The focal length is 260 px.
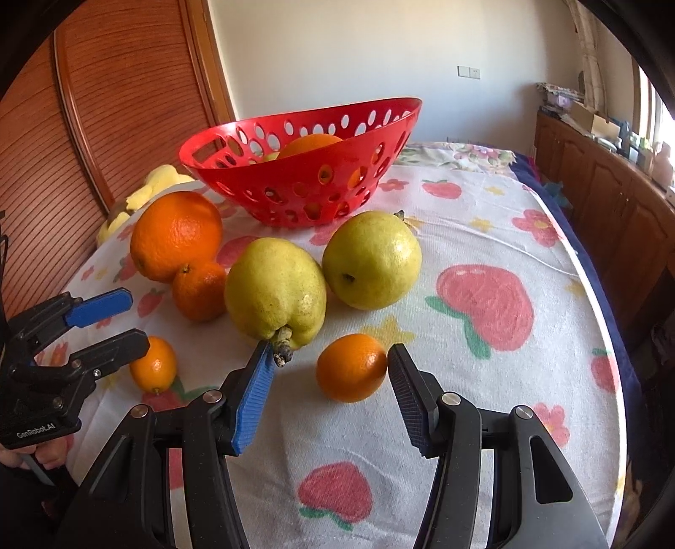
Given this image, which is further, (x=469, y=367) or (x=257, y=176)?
(x=257, y=176)

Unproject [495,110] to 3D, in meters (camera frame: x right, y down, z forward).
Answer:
(1.247, -1.283, 1.350)

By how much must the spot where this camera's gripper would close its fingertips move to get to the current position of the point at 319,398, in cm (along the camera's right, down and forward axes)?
(-0.7, 2.7, 0.1)

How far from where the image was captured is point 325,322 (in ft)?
0.544

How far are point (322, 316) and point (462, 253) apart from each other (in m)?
0.134

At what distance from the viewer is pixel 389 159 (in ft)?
0.627

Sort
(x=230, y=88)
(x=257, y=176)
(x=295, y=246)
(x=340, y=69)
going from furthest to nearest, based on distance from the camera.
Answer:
1. (x=230, y=88)
2. (x=340, y=69)
3. (x=257, y=176)
4. (x=295, y=246)

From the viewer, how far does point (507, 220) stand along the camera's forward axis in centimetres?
21.6

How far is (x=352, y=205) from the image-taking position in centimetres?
23.1

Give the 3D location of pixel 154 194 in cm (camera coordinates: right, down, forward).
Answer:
(-51.9, -25.0, 60.3)

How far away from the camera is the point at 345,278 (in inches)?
5.59

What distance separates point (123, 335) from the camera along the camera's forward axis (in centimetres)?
10.9

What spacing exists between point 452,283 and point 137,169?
1072mm

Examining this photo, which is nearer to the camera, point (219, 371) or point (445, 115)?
point (219, 371)

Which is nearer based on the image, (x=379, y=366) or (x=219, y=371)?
(x=379, y=366)

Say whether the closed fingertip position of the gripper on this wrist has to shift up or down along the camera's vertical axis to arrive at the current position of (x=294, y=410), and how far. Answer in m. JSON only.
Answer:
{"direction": "down", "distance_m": 0.033}

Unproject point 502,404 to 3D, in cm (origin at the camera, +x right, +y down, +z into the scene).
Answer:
(9.3, 6.8, 10.6)

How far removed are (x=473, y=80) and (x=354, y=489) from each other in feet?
7.171

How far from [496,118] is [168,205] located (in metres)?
2.197

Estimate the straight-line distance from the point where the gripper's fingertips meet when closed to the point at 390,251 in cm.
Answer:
6.0

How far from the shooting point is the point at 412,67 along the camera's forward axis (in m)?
1.336

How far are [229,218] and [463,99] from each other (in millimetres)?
2007

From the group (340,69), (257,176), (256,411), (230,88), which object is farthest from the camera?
(230,88)

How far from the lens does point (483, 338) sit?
0.138 m

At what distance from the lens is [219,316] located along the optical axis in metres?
0.181

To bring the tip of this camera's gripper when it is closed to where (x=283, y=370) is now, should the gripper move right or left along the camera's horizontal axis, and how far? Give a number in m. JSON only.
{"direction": "left", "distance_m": 0.029}

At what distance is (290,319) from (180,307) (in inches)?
3.83
